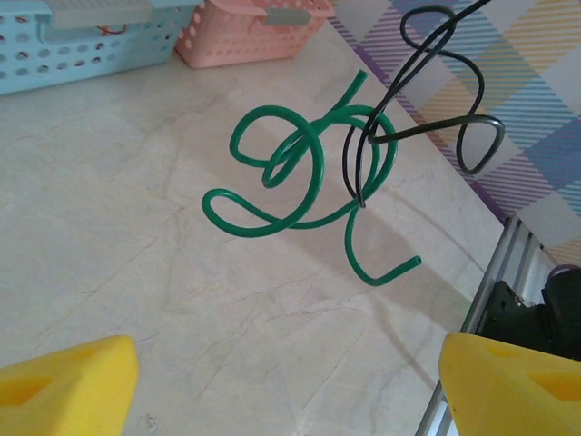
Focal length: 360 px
Which way should the gripper move sideways to line up with the blue basket at (45, 47), left or right? Left.
State whether the fingertips appear to the right or left of the pink basket at (229, 32) in the image. Right.
In the photo, which way is away from the pink basket at (229, 32) for the gripper, vertically speaking? Down.
